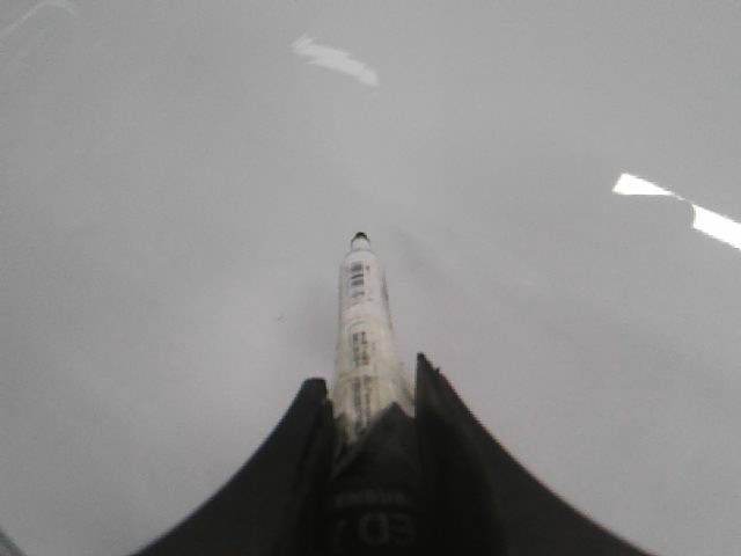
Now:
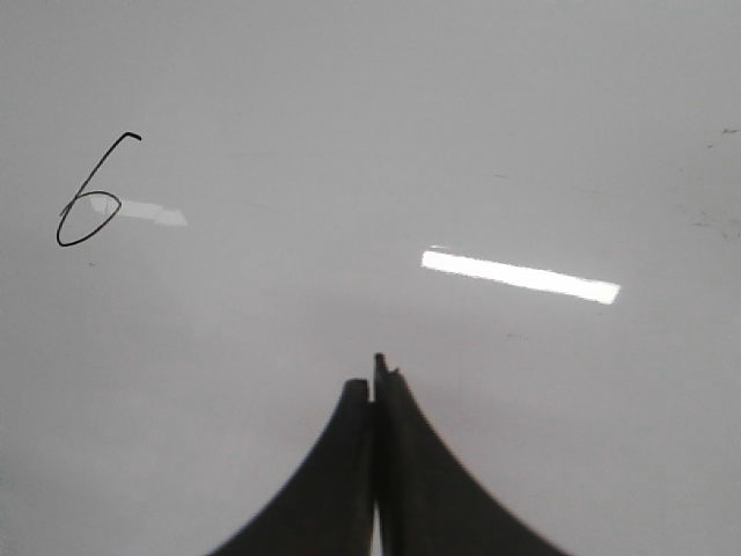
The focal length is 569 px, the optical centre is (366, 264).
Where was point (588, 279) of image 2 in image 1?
out of view
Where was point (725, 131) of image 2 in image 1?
out of view
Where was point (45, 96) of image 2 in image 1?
[262, 65]
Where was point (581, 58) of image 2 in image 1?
out of view
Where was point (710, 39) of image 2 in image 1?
out of view
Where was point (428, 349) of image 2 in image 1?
out of view
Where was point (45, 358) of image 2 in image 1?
[202, 421]
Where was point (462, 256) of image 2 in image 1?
out of view
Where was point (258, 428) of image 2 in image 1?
out of view
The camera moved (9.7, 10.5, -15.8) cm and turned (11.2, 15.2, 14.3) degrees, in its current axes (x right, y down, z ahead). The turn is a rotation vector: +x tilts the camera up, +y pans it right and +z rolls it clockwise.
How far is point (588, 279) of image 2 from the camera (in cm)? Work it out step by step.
In image 1: out of view, so can't triangulate
Estimated depth ≈ 35.5 cm
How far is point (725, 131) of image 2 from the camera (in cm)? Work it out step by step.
In image 1: out of view, so can't triangulate
Estimated depth ≈ 34.0 cm
